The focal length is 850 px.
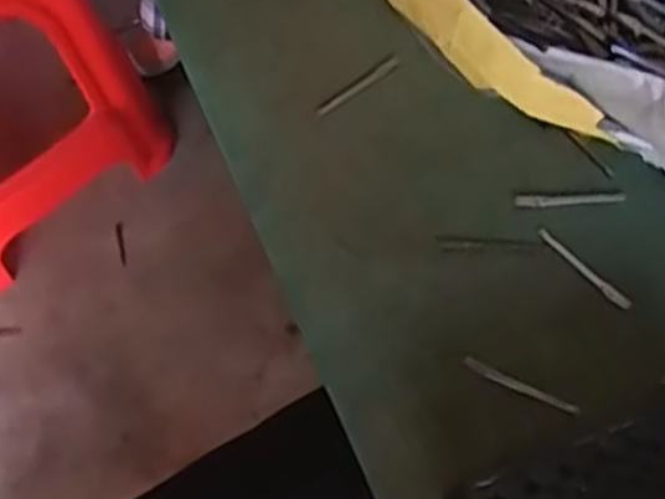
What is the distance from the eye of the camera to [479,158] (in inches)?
21.03

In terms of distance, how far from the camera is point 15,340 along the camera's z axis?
1136 millimetres

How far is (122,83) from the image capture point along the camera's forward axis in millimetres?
1208

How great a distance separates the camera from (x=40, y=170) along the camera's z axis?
3.532 feet

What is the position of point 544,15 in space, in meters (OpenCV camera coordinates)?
(0.132, -0.146, 0.535)

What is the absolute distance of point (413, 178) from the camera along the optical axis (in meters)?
0.53

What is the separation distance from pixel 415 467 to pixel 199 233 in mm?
769

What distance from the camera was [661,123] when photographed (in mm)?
496

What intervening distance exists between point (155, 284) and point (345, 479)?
2.159 feet

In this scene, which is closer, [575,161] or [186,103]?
[575,161]

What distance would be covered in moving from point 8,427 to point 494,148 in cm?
81.7

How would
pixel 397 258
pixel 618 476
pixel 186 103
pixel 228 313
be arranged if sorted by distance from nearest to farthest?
pixel 618 476, pixel 397 258, pixel 228 313, pixel 186 103

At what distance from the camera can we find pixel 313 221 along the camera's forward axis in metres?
0.52

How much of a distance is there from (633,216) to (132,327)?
77.9 centimetres

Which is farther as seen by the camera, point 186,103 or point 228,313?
point 186,103

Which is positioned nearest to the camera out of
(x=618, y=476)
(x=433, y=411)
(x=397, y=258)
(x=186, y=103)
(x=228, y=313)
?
(x=618, y=476)

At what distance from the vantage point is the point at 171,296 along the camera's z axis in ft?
3.75

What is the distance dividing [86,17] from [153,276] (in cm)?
34.4

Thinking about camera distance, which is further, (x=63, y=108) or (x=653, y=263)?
(x=63, y=108)

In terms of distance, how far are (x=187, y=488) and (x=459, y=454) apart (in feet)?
0.63

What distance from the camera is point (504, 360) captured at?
1.561 ft

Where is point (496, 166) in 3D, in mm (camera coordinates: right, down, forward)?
(103, -51, 531)

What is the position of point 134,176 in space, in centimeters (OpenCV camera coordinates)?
(-28.1, -10.3, 121.3)
